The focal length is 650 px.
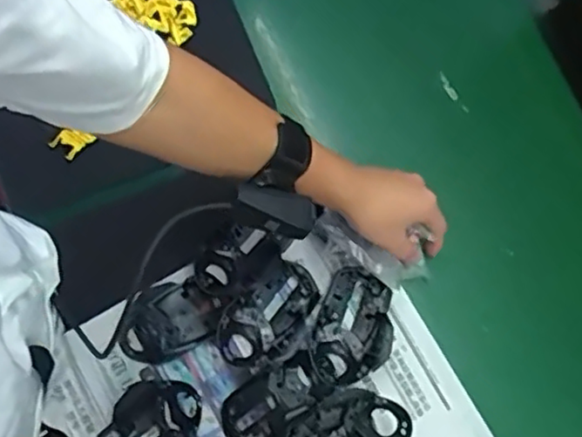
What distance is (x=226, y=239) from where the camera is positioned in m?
0.652

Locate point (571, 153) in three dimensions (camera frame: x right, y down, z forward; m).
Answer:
(0.301, -0.069, 0.700)

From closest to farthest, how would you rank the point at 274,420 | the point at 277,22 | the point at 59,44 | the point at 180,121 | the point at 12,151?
the point at 59,44 < the point at 180,121 < the point at 274,420 < the point at 12,151 < the point at 277,22

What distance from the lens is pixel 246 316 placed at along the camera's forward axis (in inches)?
25.46

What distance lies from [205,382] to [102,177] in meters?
0.246

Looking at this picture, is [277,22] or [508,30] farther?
[277,22]

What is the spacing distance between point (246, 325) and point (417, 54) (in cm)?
36.4

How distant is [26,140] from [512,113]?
1.712 feet

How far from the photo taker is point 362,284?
0.654m

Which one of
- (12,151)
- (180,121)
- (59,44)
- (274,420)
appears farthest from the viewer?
(12,151)

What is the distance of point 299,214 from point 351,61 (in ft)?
1.106

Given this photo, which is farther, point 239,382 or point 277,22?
point 277,22

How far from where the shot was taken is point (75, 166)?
0.696m

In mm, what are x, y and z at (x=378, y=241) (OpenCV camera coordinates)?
(83, 21, 613)

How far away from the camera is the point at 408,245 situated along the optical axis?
0.638m

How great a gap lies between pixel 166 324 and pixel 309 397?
15.4 centimetres

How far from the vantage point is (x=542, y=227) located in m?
0.696

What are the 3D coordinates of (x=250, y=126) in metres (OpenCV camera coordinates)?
(-0.031, -0.071, 0.502)

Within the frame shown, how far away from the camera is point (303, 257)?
66.9cm

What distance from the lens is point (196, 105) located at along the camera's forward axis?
0.471 metres

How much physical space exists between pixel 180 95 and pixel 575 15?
52.4 cm

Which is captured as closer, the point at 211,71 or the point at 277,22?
the point at 211,71

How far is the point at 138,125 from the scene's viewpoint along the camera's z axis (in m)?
0.469
